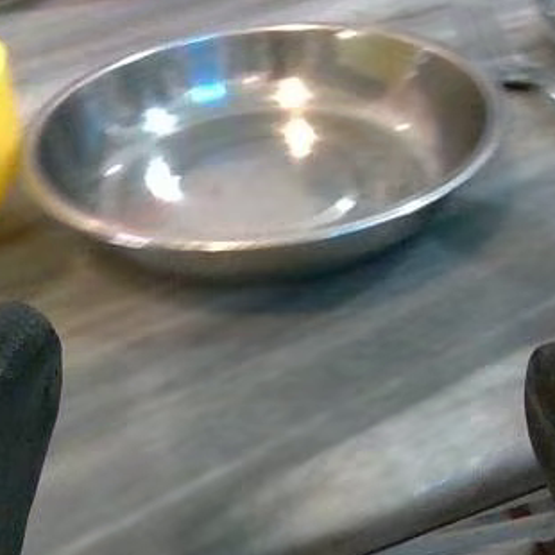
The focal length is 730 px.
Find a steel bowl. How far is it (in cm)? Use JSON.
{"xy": [260, 138], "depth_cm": 26.7}
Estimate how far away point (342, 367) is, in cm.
18.5
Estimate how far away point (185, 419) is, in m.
0.178
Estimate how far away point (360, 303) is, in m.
0.203
